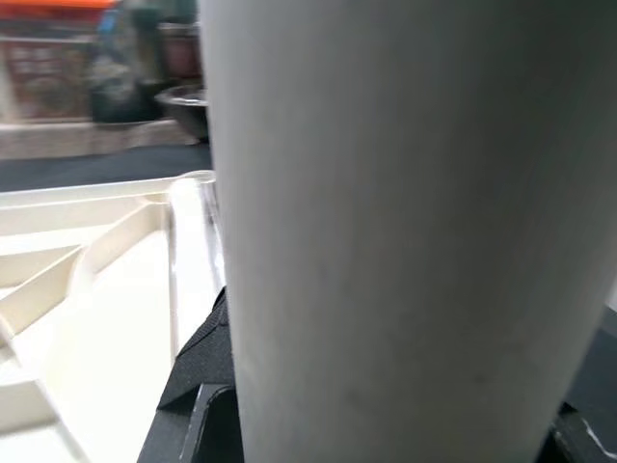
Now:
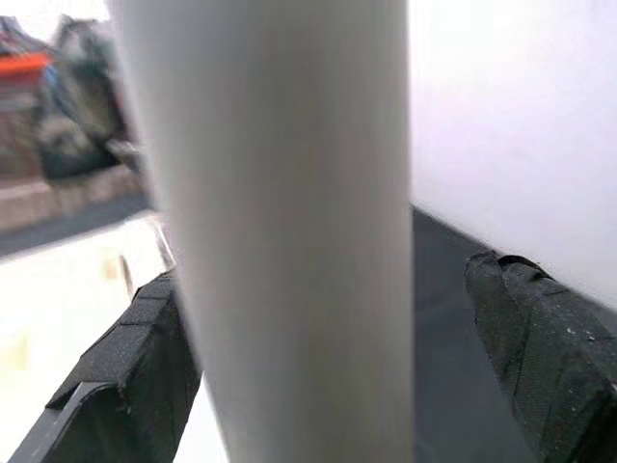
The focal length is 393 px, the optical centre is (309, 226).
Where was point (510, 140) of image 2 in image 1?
hidden
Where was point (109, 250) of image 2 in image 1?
[155, 200]
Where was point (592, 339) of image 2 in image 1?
on the gripper
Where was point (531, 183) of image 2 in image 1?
hidden
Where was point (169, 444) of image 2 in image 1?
on the gripper
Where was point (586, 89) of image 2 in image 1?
out of view
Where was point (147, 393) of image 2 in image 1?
on the gripper
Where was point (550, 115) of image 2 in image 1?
out of view
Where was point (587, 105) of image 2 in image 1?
out of view
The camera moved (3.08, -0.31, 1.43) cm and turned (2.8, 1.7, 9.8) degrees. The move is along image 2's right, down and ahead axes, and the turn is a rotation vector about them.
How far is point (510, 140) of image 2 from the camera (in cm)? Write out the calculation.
Same point in image 1: hidden, so can't triangulate
Estimated depth ≈ 36.5 cm
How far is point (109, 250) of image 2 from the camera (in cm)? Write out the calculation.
Same point in image 1: (155, 200)
Lens distortion: small
With the camera's turn undone = (155, 200) rotated by (-2.8, -1.7, -9.8) degrees = (141, 247)
Shift in x = 141 - 109 = 32 px
Pixels from centre = 141 - 309 = -168 px
Depth = (focal length × move right - pixels from centre × move ahead) / shift = (393 × 3.08 - (-168) × 1.43) / 32 = (1210.44 - (-240.24)) / 32 = 1450.68 / 32 = 45.3 cm
